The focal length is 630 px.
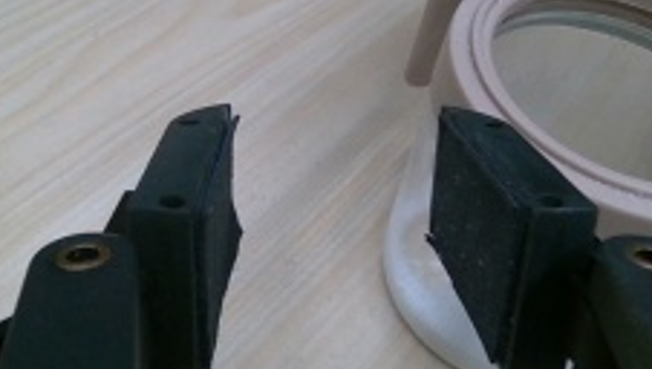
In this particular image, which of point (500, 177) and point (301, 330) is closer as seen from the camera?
point (500, 177)

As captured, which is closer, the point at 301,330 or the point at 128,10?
the point at 301,330

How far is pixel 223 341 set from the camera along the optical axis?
18.3 cm

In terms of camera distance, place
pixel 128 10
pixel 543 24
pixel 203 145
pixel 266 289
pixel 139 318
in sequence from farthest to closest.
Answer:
pixel 128 10 → pixel 266 289 → pixel 543 24 → pixel 203 145 → pixel 139 318

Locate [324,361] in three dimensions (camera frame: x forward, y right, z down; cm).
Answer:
(18.5, -0.1, 5.2)

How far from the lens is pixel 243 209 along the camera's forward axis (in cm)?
21.2

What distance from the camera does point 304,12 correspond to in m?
0.28

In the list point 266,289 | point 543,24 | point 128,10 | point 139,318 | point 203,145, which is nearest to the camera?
point 139,318

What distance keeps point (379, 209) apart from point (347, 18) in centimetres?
10.6

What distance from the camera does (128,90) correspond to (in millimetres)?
236

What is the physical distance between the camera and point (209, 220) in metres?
0.08

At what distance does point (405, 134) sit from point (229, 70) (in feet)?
0.25

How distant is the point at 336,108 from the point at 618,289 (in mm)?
185

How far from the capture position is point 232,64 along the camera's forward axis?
254 millimetres

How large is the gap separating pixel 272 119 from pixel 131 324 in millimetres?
182

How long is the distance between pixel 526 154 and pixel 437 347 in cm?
11.0

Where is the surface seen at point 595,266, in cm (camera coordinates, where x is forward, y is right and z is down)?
(7.8, 3.2, 1.0)

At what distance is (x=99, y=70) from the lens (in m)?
0.24

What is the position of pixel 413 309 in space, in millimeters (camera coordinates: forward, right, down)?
(191, 26, 37)

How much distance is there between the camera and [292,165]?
0.23 m

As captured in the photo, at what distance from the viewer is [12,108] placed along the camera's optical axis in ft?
0.73

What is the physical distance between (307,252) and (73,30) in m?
0.14

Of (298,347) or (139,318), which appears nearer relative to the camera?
(139,318)
